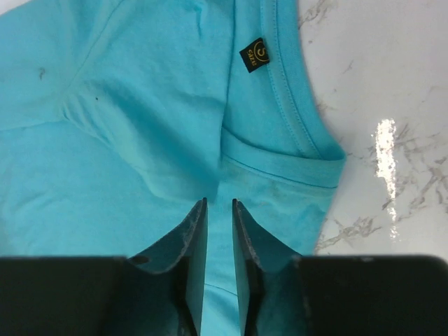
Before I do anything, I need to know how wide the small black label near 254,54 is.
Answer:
1.6 centimeters.
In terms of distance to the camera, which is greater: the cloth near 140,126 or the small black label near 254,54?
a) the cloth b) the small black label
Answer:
a) the cloth
